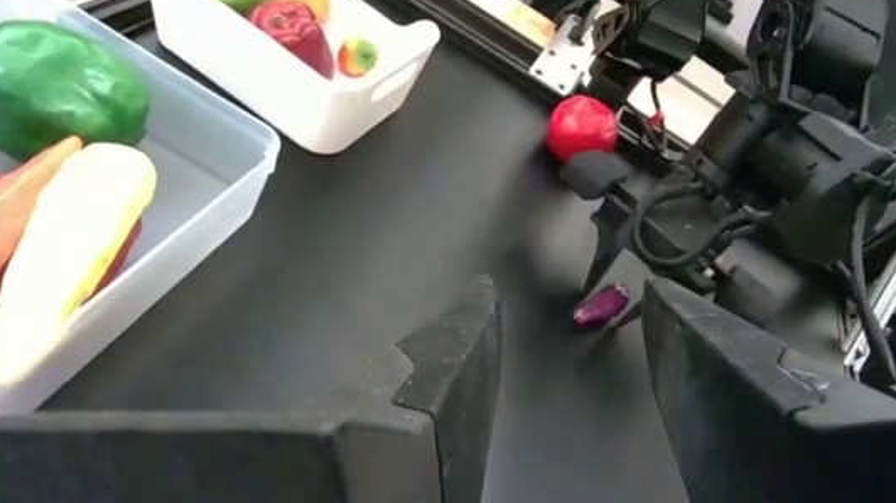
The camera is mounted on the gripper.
Q: Does `assert z(the green pepper at (56,85)) >= z(the red round fruit at (581,124))` pass, with z the distance along the camera's optical axis?
A: No
Q: Listing the green pepper at (56,85) and the red round fruit at (581,124) by position from left to right, someone accidentally reversed the order. Which ended up first, the red round fruit at (581,124) or the green pepper at (56,85)?
A: The red round fruit
Q: Using pixel coordinates with the origin at the top-left corner, does the green pepper at (56,85) have a smaller x value than the red round fruit at (581,124)?
A: Yes
